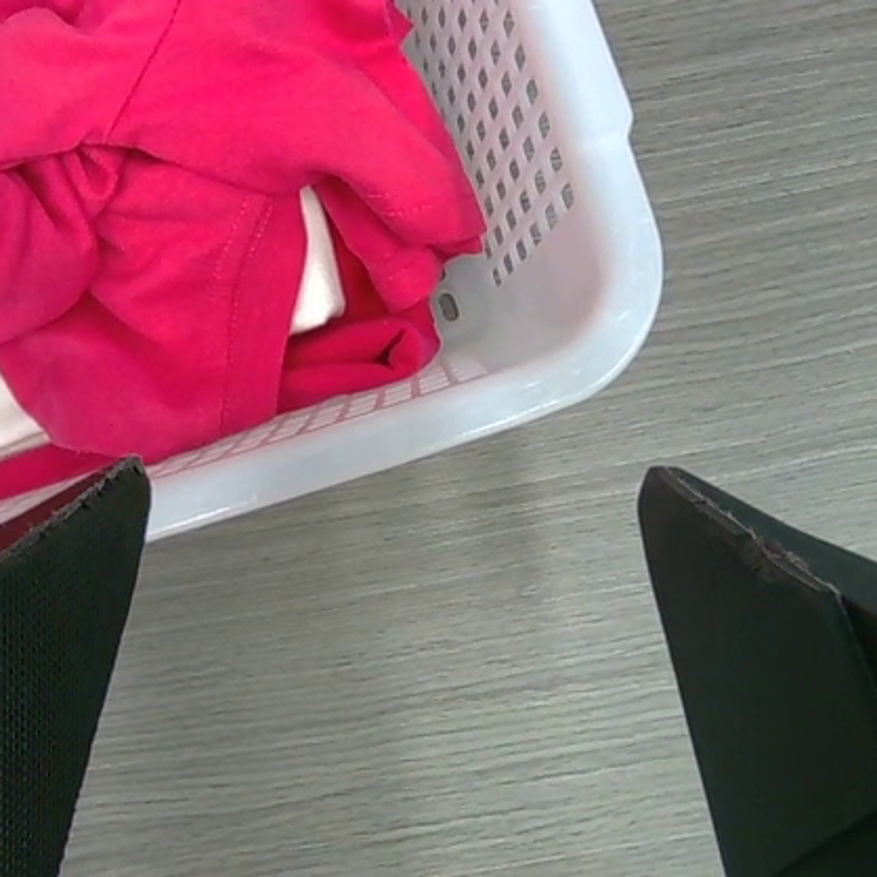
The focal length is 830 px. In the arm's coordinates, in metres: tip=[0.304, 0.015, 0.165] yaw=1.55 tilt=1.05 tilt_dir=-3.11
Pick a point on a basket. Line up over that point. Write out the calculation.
Basket: pixel (546, 315)
Where the gripper would land: (439, 498)
Offset right in the picture ≈ 0.034 m
Offset up in the picture ≈ 0.050 m
Picture right, in the arm's axes = (cos(yaw), sin(yaw)) = (cos(1.55), sin(1.55)) = (0.021, 1.000)
Picture up, in the arm's axes = (-sin(yaw), cos(yaw)) = (-1.000, 0.021)
Move = offset right * picture right + offset up * picture up = 0.034 * (0.021, 1.000) + 0.050 * (-1.000, 0.021) = (-0.049, 0.035) m
Goal = tip + move = (0.304, 0.015) + (-0.049, 0.035) = (0.255, 0.050) m
Length of the move = sqrt((-0.049)^2 + 0.035^2) = 0.060 m
Lined up before moving (within 0.02 m)? 0.060 >= 0.02, so no
